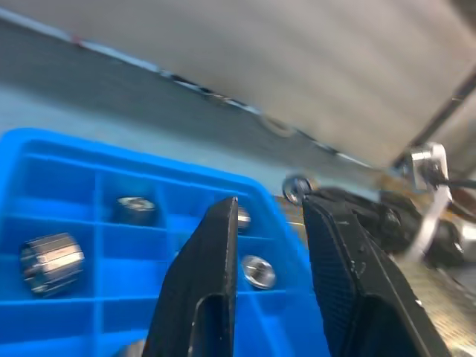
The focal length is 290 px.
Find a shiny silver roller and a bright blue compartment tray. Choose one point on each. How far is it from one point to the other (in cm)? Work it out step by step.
Shiny silver roller: at (52, 259), depth ≈ 15.8 cm
Bright blue compartment tray: at (62, 182), depth ≈ 21.2 cm
Difference across the image ≈ 5.0 cm
Depth difference = 21.2 - 15.8 = 5.4 cm
Straight-line distance = sqrt(difference across the image^2 + depth difference^2) = sqrt(5.0^2 + 5.4^2) = 7.4 cm
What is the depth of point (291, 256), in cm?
24.9
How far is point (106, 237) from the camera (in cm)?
19.7
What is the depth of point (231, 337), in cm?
6.5
